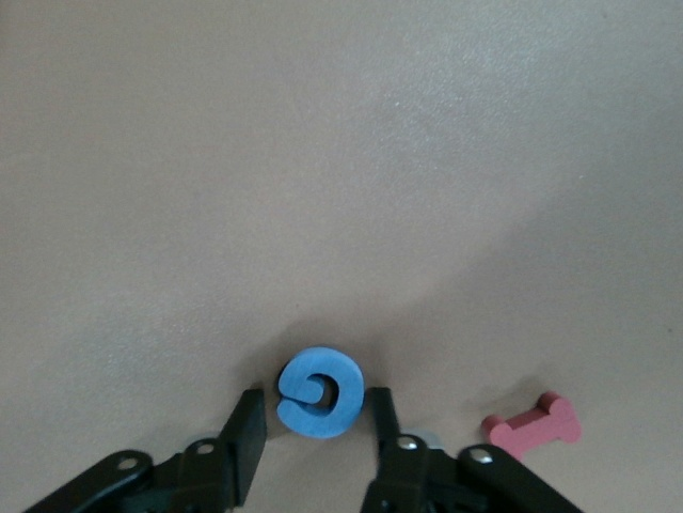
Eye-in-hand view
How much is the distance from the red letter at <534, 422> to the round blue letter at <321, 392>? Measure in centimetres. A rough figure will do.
8
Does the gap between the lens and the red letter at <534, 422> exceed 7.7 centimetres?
Yes
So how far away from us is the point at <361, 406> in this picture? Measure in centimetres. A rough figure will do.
15
